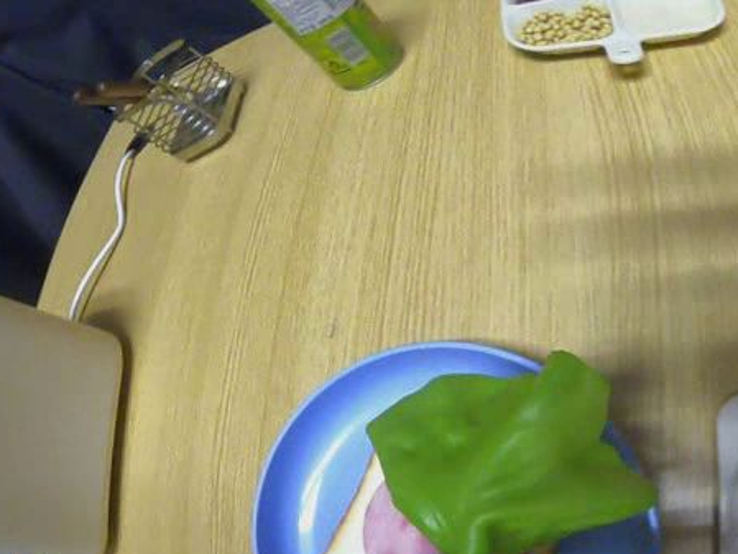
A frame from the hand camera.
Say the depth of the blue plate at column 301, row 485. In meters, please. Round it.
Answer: 0.27
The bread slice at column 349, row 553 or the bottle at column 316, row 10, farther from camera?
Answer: bottle
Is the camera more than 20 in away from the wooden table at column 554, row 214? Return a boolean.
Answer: False
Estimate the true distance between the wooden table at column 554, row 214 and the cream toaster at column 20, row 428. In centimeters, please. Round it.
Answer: 40
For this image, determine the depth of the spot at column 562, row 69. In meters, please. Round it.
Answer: 0.33
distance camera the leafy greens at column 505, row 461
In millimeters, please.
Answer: 129
